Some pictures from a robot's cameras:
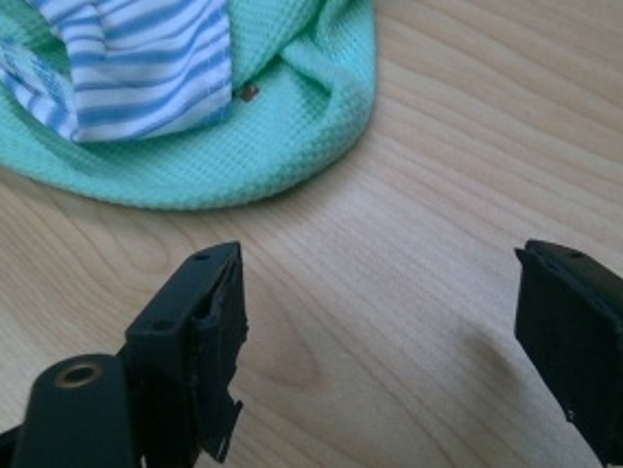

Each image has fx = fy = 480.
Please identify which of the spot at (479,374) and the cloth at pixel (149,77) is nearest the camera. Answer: The spot at (479,374).
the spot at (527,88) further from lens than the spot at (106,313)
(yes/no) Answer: Yes.
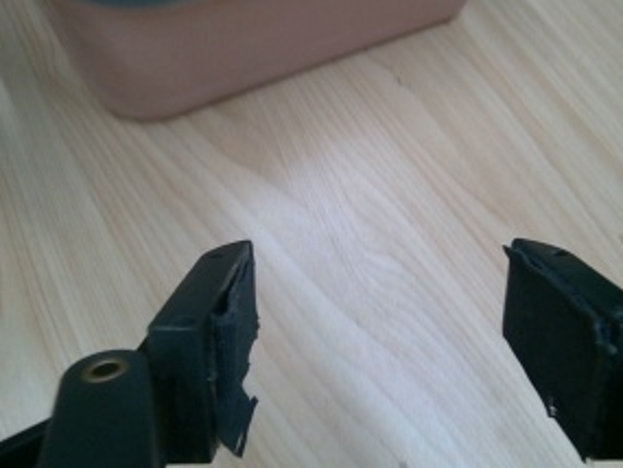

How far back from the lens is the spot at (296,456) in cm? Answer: 18.5 centimeters.
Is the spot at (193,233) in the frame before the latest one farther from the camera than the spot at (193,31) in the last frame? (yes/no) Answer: No.
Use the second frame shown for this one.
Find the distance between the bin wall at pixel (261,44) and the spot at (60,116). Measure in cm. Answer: 10.1 centimeters.
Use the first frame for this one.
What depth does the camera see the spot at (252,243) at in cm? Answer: 13.2 centimeters.
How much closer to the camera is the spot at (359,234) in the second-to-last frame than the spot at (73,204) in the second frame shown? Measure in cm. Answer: 8.3 centimeters.
